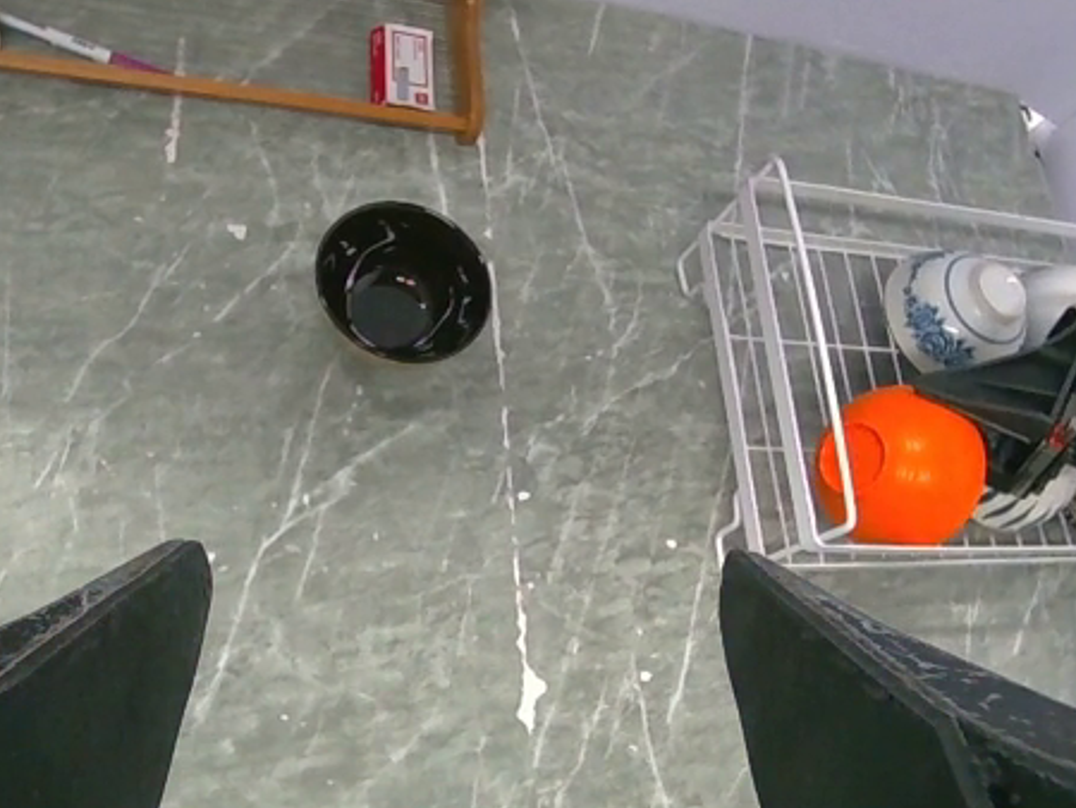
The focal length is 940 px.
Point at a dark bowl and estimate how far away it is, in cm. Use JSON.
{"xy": [405, 280], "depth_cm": 63.0}
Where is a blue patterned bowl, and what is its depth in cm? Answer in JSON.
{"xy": [957, 304], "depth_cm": 69.2}
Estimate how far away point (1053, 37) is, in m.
0.868
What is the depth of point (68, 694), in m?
0.101
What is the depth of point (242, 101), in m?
0.658
